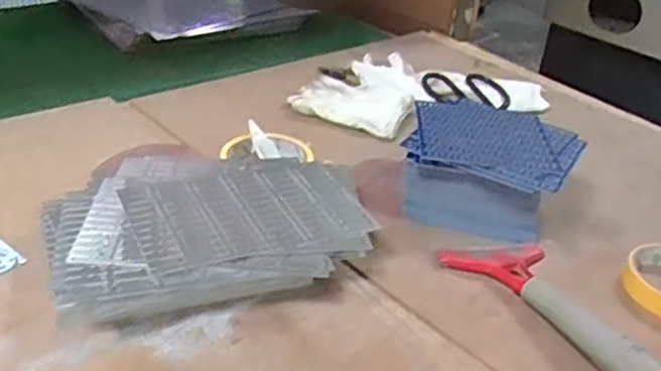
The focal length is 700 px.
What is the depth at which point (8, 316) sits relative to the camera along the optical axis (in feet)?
1.656

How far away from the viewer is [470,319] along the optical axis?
55.6cm

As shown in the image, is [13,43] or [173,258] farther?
[13,43]

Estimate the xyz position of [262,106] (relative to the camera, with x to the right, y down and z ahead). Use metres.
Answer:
(-0.082, -0.095, 0.845)

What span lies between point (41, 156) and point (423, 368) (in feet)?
1.420

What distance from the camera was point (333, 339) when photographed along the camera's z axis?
0.516 meters

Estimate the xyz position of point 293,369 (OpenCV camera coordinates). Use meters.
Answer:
(-0.025, 0.126, 0.484)

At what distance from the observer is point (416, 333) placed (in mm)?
534

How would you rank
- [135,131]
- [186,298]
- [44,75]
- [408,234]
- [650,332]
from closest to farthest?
[186,298] → [650,332] → [408,234] → [135,131] → [44,75]

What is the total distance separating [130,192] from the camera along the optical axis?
0.595 m

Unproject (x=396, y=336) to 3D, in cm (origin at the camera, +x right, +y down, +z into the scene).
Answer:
(5.0, 11.3, 52.9)

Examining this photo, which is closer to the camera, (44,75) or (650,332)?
(650,332)

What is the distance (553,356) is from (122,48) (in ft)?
2.806

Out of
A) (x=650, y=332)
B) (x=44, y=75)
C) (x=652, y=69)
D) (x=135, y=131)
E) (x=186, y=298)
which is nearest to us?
(x=186, y=298)

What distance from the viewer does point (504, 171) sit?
628 mm

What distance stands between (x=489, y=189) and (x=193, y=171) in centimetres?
26.7

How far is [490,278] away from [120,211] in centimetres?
31.0

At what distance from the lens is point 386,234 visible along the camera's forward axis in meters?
0.625

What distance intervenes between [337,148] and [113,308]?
36.0 centimetres

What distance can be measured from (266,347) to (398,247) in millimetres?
170

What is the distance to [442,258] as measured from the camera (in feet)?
2.019

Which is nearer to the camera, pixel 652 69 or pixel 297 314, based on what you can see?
pixel 297 314

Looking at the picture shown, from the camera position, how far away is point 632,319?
572 mm
